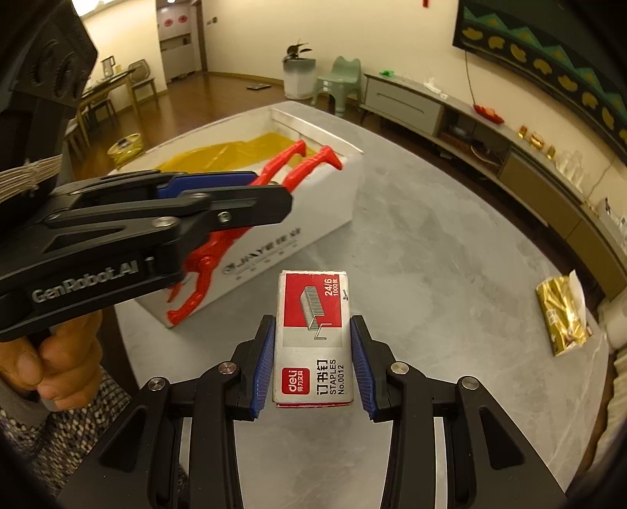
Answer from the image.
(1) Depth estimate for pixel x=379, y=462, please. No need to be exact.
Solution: About 16 cm.
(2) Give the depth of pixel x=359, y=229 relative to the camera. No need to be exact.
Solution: About 34 cm.
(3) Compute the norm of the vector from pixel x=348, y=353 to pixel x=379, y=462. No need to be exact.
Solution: About 17 cm.
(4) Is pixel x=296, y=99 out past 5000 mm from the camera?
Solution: No.
